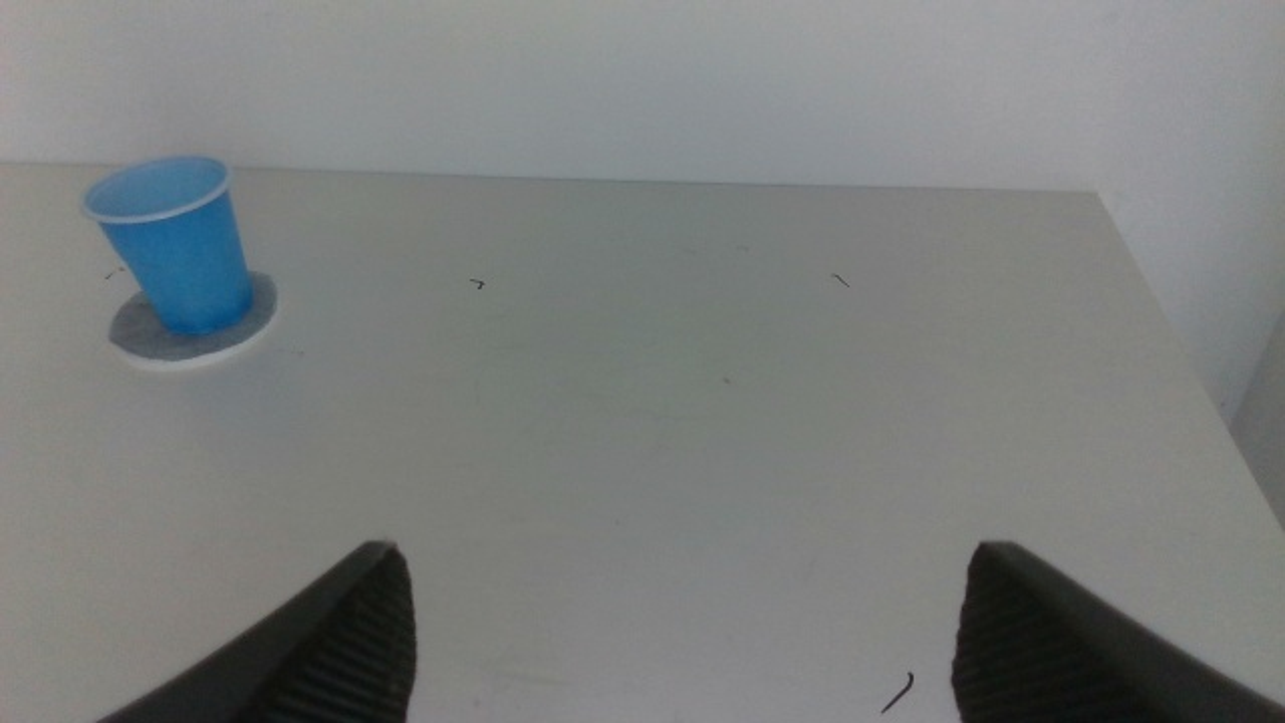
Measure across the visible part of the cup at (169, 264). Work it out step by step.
True size ≈ 8.9 cm
Edges: (150, 162), (183, 334)
Size in the image = √((183 - 150)² + (334 - 162)²) = 175 px
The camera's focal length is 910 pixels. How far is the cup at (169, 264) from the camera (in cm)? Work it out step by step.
Distance from the camera = focal length · true size / size in the image = 910 · 8.9 / 175 = 46.3 cm
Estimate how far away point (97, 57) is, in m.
0.62
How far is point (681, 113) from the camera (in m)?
0.61
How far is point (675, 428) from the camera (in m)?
0.43
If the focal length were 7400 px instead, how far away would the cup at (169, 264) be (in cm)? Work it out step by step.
Distance from the camera = focal length · true size / size in the image = 7400 · 8.9 / 175 = 376.3 cm
